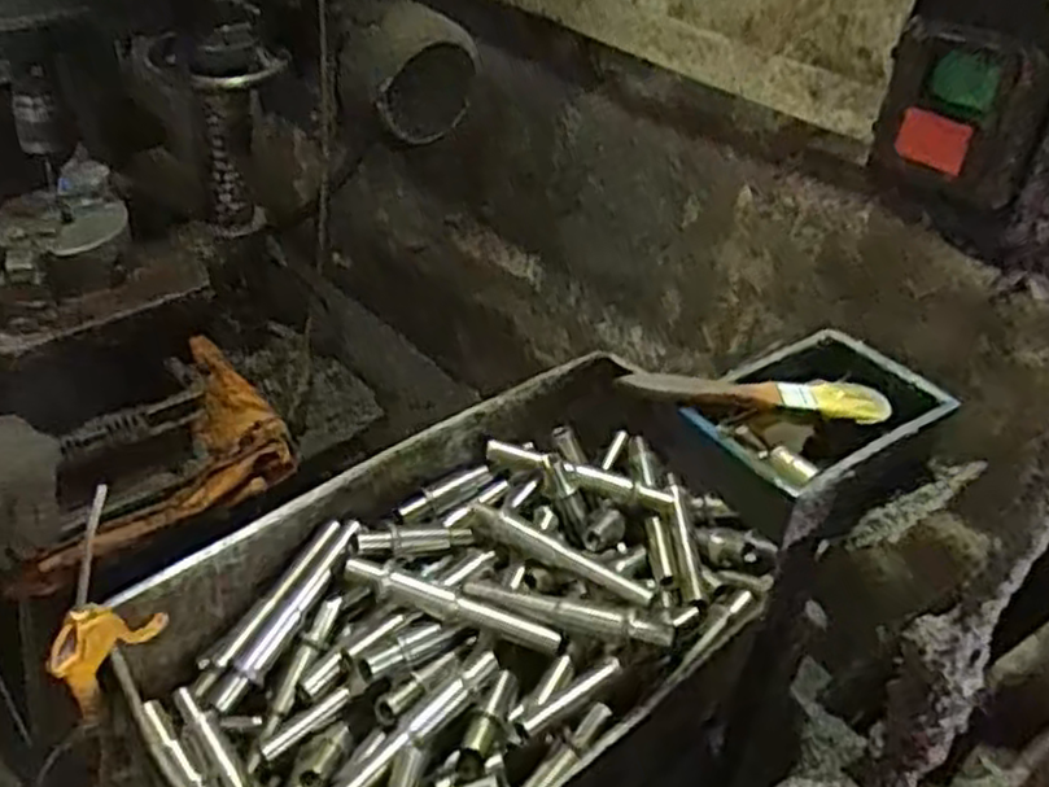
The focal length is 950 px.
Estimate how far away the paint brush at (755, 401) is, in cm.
57.1
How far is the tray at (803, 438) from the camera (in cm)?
58.5
